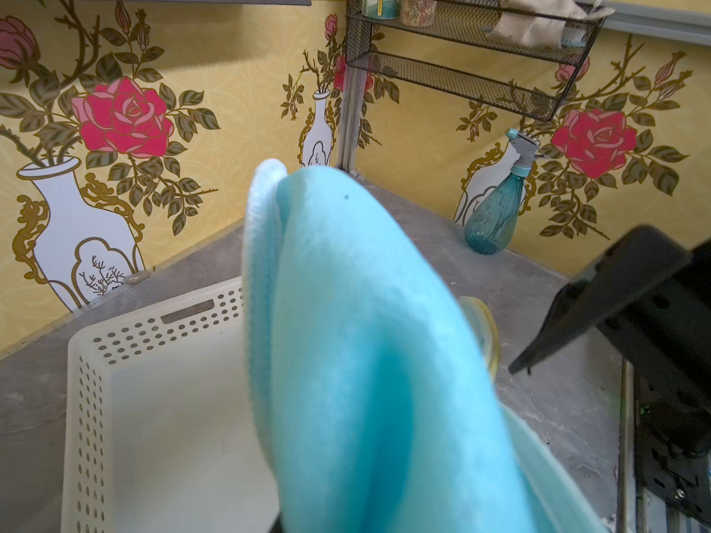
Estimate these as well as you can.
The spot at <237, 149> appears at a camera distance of 58.2 cm.
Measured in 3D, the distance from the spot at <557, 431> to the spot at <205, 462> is 45.4 cm.
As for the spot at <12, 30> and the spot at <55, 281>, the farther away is the spot at <55, 281>.
